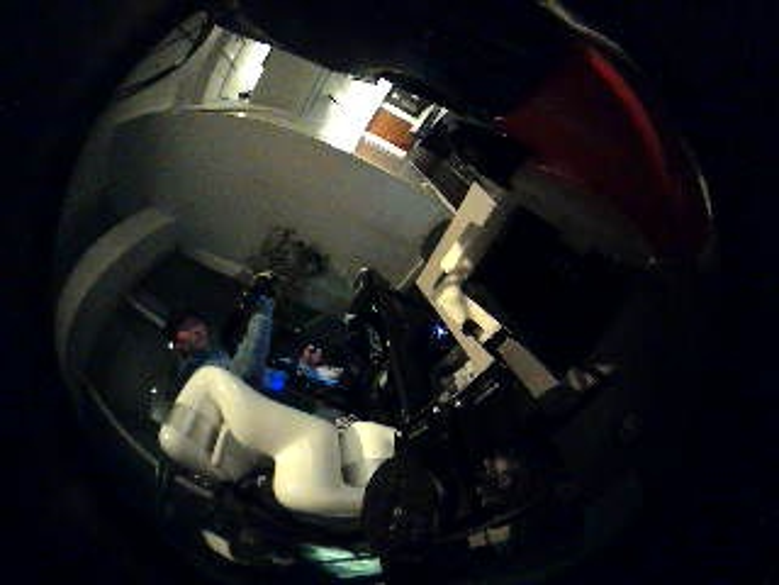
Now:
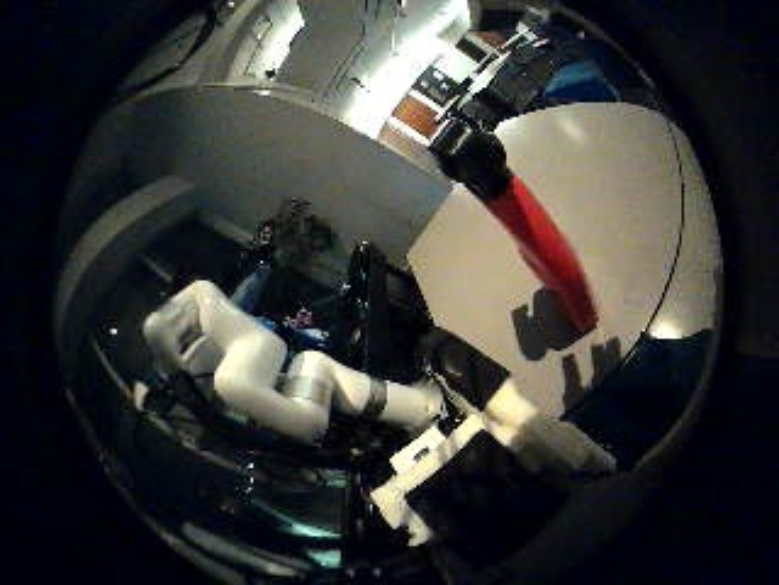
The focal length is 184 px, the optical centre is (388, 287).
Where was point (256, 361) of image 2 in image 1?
[320, 466]
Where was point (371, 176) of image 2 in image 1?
[358, 196]
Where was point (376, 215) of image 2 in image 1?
[366, 235]
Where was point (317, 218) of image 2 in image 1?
[306, 243]
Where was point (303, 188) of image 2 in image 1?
[287, 213]
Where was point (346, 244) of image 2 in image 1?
[338, 267]
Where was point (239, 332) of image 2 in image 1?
[288, 436]
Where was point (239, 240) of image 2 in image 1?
[224, 271]
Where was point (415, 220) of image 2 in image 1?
[406, 238]
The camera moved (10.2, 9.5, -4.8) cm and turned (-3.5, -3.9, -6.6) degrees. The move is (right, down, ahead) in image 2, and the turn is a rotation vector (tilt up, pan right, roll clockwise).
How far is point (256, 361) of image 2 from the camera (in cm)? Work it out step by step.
In image 1: (320, 466)
Lens distortion: too large to triangulate
Estimated depth ~ 23.2 cm
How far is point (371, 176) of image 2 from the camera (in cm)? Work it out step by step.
In image 1: (358, 196)
Lens distortion: too large to triangulate
Estimated depth ~ 163.9 cm
